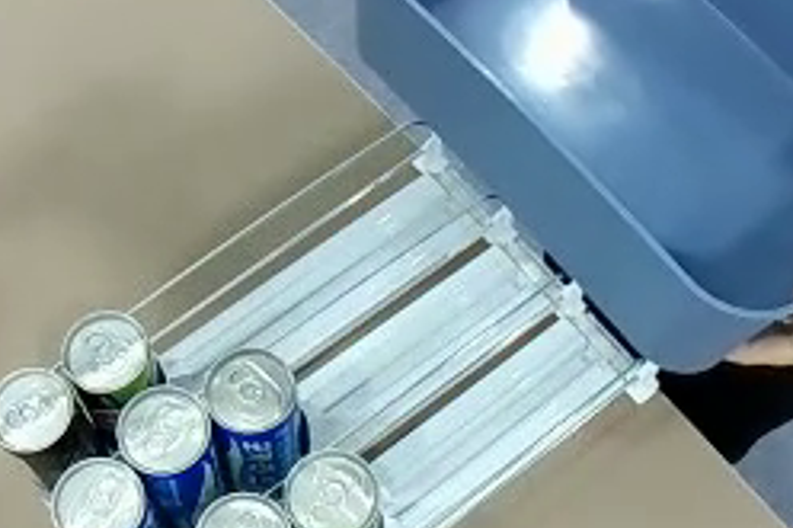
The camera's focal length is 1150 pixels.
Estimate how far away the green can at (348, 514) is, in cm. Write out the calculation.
Actual size ≈ 4.9 cm
Edge pixels: (292, 526), (383, 507)
Apparent size = sqrt((383 - 292)^2 + (526 - 507)^2) = 93 px
Distance = focal length * actual size / apparent size = 1150 * 4.9 / 93 = 60.6 cm
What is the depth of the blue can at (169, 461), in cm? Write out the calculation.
Actual size ≈ 4.1 cm
Edge pixels: (141, 478), (208, 439)
Apparent size = sqrt((208 - 141)^2 + (478 - 439)^2) = 78 px
Distance = focal length * actual size / apparent size = 1150 * 4.1 / 78 = 60.4 cm
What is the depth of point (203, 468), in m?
0.629
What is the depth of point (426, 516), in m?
0.740
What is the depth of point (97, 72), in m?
0.892
